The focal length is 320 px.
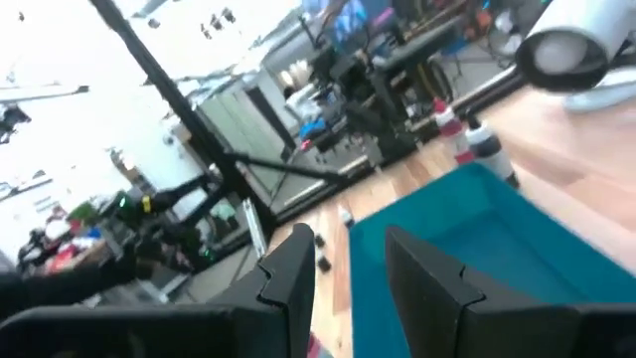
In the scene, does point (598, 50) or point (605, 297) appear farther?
point (598, 50)

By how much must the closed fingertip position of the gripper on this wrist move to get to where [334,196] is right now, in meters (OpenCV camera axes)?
(0.027, 0.019, 0.688)

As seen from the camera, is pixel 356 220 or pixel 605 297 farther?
pixel 356 220

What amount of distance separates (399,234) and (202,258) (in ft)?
2.918

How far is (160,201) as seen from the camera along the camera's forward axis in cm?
81.8

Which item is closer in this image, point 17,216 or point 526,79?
point 526,79

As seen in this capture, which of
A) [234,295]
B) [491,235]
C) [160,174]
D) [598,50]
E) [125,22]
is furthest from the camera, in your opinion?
[160,174]

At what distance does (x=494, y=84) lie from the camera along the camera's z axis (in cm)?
75.8

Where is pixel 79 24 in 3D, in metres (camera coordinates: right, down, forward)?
(-2.184, -1.430, 2.911)

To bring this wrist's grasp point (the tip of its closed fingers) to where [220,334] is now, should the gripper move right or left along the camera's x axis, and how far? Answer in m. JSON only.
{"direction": "left", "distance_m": 0.022}

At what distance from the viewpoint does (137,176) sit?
3.899m

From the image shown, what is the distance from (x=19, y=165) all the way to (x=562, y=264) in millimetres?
4423

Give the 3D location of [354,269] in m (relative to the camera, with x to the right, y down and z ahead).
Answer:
(0.038, 0.096, 0.350)

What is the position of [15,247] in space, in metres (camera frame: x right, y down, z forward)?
(-3.038, 0.658, 3.193)

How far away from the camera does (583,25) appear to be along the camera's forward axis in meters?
0.395

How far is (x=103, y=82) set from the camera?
3.690 m

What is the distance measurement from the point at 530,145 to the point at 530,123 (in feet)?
0.258

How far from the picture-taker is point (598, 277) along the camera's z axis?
22.1cm

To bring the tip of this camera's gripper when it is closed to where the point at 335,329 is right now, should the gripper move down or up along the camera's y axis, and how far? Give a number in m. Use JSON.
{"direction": "down", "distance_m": 0.162}

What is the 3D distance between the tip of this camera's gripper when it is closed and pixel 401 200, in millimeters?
324

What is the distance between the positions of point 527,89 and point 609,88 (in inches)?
8.77

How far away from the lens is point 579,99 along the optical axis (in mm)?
479

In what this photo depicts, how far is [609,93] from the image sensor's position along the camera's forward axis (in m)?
0.451

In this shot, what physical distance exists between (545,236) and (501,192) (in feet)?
0.287

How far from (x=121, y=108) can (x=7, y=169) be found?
1.237 meters

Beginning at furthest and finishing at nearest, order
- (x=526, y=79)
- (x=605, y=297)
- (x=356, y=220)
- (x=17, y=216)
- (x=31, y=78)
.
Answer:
(x=17, y=216) > (x=31, y=78) > (x=356, y=220) > (x=526, y=79) > (x=605, y=297)

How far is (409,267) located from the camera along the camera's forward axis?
82 mm
